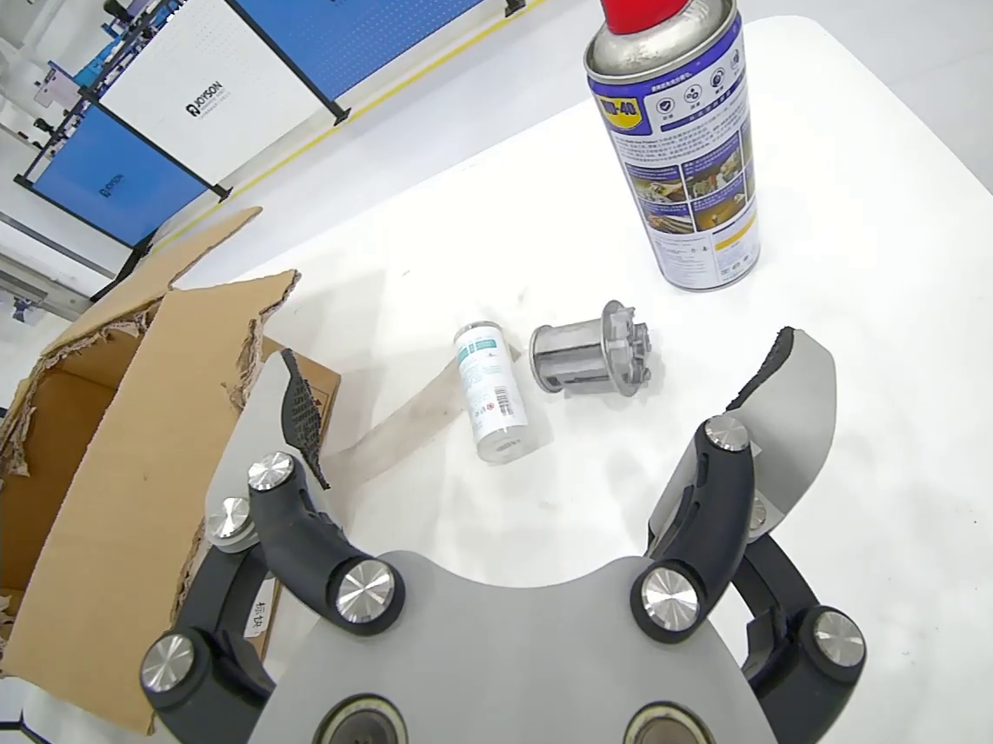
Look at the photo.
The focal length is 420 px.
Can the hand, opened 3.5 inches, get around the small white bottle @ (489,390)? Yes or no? Yes
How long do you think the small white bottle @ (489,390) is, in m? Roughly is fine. 0.10 meters
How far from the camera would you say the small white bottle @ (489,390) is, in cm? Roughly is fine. 28 centimeters
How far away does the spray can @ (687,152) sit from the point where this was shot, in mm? 182 millimeters
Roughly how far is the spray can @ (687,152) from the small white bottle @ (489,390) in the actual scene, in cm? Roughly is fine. 18 centimeters
